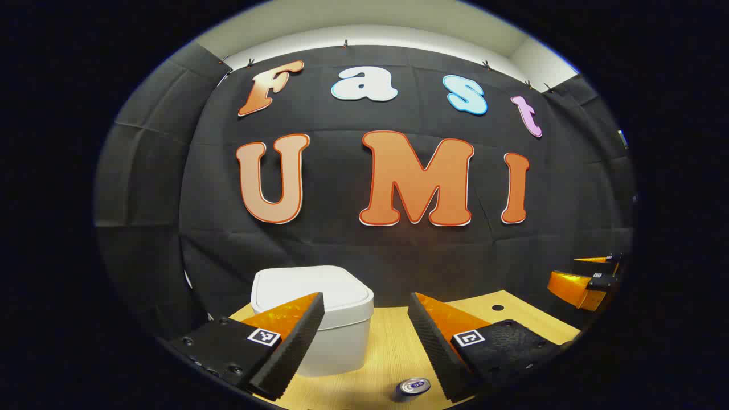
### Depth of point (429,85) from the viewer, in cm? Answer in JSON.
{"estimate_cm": 54.0}

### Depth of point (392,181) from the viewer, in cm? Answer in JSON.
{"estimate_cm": 53.5}

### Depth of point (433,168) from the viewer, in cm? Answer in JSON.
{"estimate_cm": 53.6}

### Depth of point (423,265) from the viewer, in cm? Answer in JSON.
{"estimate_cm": 55.0}

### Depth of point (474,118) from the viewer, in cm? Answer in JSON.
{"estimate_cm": 54.1}

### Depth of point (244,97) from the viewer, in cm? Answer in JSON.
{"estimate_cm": 53.8}

